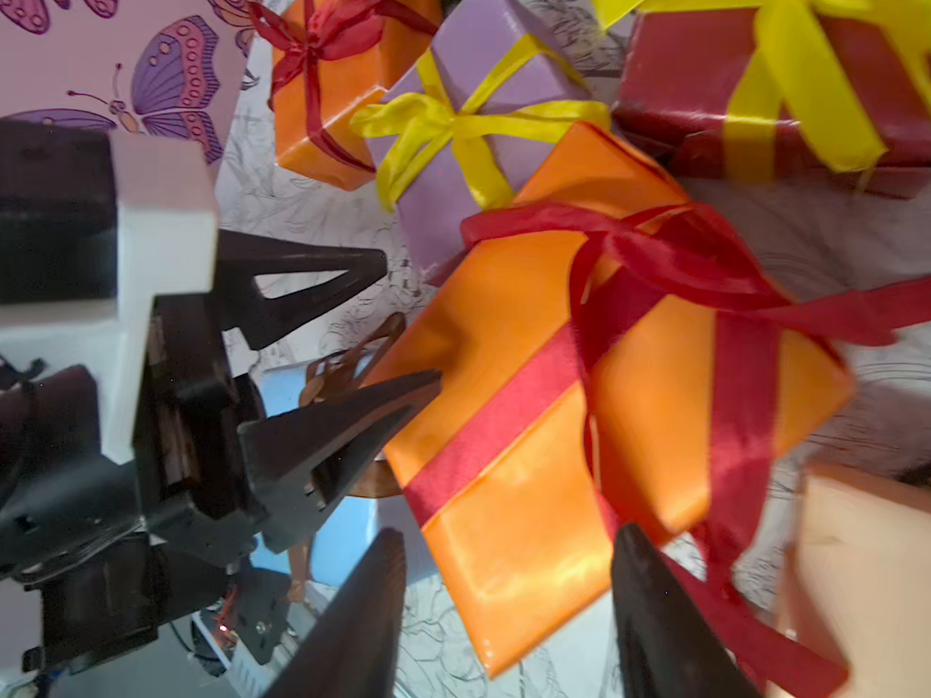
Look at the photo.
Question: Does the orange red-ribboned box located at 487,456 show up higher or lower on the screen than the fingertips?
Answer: The orange red-ribboned box located at 487,456 is higher in the image.

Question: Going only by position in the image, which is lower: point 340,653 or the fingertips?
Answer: In the image, point 340,653 appears lower than the fingertips.

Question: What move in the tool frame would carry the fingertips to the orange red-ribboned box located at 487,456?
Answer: Go 0.4 inches to the left, 2.6 inches down and 3.6 inches forward.

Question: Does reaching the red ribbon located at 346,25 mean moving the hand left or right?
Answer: It's left for the red ribbon located at 346,25.

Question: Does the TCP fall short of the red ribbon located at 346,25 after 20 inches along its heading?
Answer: No

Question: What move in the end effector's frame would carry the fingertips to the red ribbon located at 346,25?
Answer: Measured from the fingertips in the end effector's frame, the red ribbon located at 346,25 lies 4.7 inches to the left, 3.6 inches up and 12.8 inches forward.

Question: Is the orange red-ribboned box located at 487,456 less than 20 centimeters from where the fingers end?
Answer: Yes

